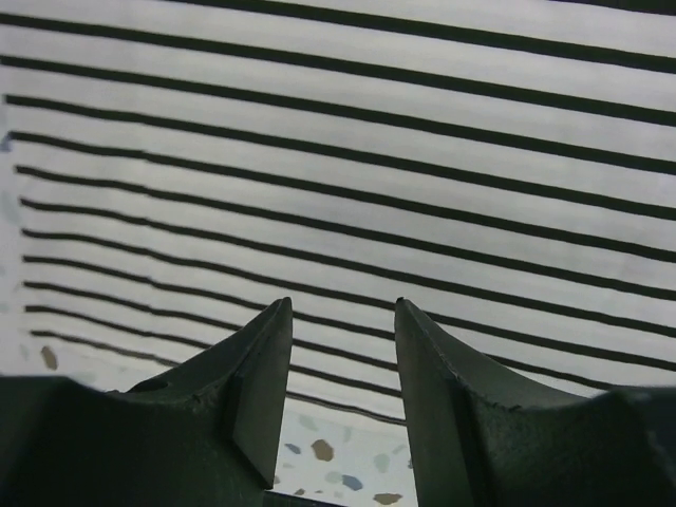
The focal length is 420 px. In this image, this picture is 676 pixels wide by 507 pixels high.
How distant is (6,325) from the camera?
0.943 ft

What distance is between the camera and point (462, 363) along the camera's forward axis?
0.288ft

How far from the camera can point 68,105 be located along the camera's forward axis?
21.4 cm

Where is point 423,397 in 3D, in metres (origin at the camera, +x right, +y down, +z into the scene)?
(0.018, 0.033, 0.099)

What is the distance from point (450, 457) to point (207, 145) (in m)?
0.19

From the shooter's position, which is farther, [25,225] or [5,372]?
[5,372]

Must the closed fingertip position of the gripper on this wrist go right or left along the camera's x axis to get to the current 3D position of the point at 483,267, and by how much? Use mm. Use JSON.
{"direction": "right", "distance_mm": 69}

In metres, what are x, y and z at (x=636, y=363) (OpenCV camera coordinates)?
(0.148, 0.053, 0.209)

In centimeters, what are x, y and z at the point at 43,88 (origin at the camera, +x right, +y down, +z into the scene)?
(-15.7, -8.9, 21.3)

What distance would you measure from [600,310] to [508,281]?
4.7 centimetres

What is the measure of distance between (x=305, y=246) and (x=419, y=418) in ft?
0.43

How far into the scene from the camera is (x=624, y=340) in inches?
8.12

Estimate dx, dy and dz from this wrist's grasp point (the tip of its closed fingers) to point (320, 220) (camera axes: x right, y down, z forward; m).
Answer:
(-0.012, -0.038, 0.063)

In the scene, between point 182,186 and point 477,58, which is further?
point 182,186

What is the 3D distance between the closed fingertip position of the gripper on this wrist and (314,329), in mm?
93

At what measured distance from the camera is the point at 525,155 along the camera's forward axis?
0.18 meters

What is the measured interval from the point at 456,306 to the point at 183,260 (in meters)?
0.15

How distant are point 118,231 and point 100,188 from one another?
26 mm

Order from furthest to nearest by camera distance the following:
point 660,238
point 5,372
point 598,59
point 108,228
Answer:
1. point 5,372
2. point 108,228
3. point 660,238
4. point 598,59

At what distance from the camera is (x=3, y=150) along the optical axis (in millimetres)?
233

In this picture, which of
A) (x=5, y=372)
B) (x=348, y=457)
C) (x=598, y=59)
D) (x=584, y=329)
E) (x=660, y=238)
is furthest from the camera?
(x=5, y=372)

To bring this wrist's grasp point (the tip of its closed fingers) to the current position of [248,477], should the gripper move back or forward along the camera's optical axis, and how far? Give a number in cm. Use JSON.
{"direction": "back", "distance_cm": 6.3}

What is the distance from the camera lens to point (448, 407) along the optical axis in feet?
0.24

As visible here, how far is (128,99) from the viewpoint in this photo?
207mm

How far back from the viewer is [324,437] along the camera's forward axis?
10.62 inches

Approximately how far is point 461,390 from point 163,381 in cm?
5.4
